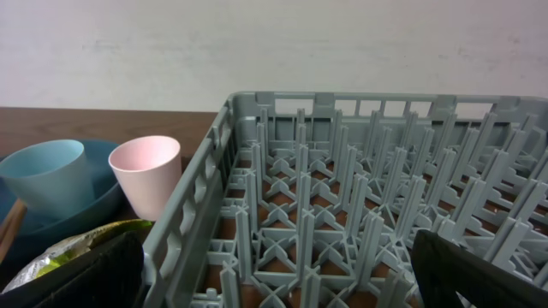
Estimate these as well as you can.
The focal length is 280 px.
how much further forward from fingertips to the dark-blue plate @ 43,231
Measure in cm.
13.2 centimeters.
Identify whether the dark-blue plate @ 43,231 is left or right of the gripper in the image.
Left.
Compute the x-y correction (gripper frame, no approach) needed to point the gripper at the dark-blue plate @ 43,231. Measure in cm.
Left 21.6 centimeters, down 10.4 centimeters.
